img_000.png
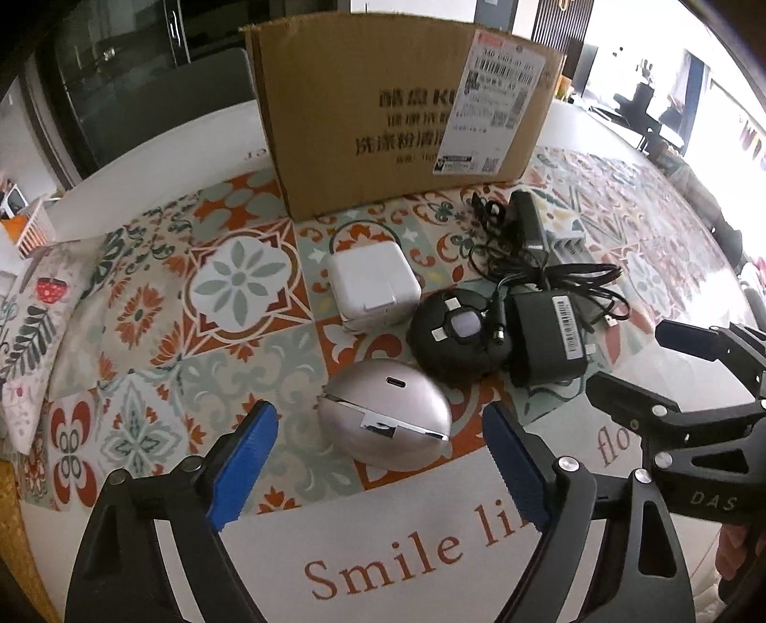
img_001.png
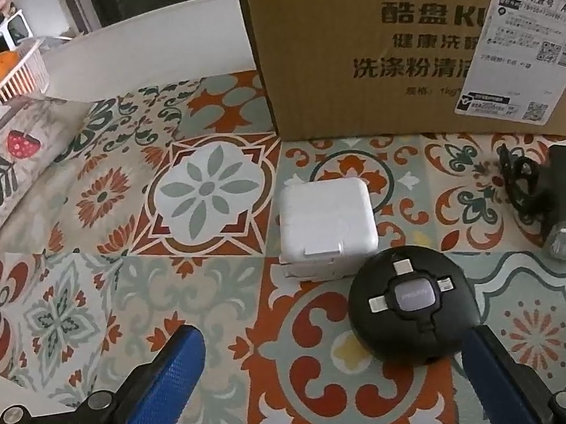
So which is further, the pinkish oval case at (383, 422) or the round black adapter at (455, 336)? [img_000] The round black adapter lies farther out.
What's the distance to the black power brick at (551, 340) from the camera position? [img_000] Depth: 14.2 cm.
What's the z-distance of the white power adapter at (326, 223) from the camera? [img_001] That's 16.1 cm.
